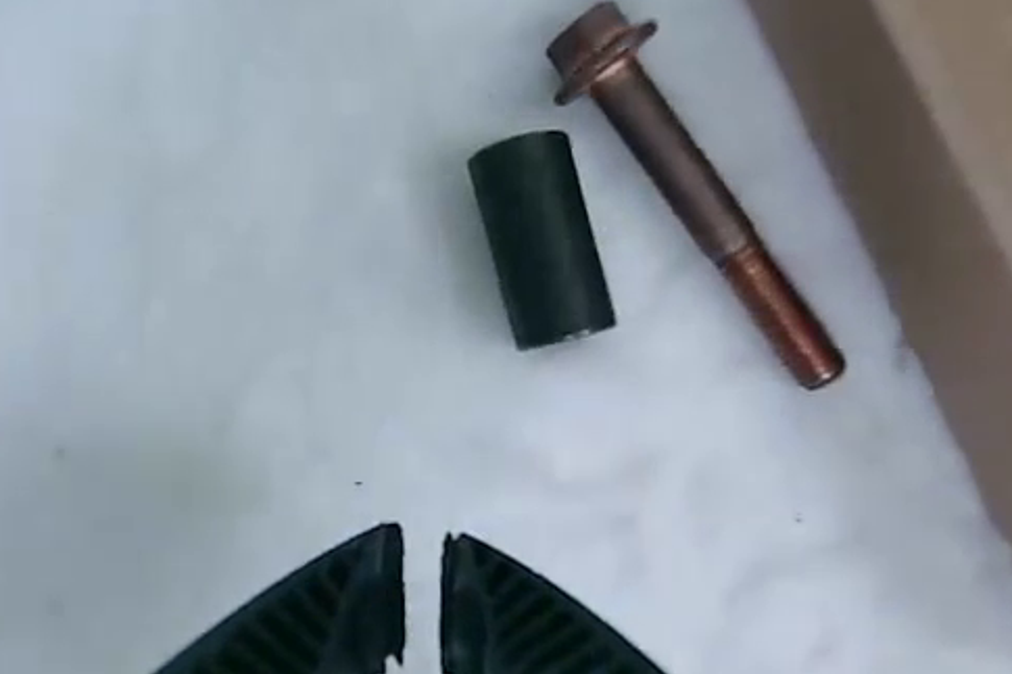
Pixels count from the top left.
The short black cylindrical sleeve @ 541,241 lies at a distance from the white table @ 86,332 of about 83 mm.
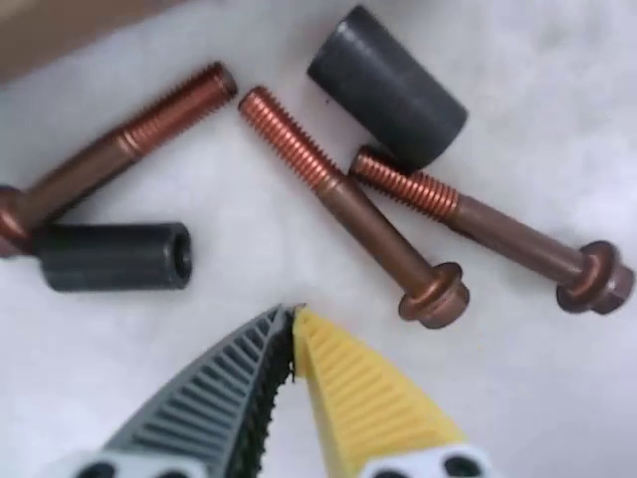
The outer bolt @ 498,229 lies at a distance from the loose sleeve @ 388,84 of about 48 mm.
